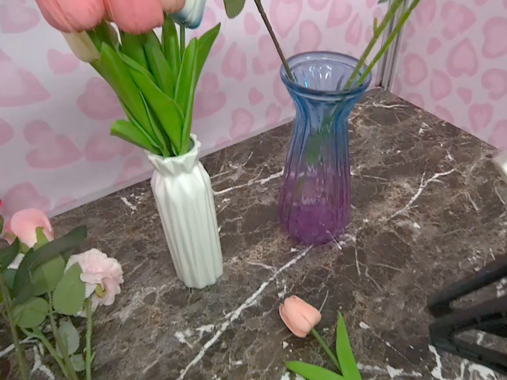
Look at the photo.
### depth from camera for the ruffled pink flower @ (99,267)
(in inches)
16.7 inches

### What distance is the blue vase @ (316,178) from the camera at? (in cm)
44.4 centimetres

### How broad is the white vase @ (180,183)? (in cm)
5.6 centimetres

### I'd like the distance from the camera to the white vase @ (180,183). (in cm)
35.1 centimetres

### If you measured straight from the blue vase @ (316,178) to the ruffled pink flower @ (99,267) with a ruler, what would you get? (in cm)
27.7 centimetres

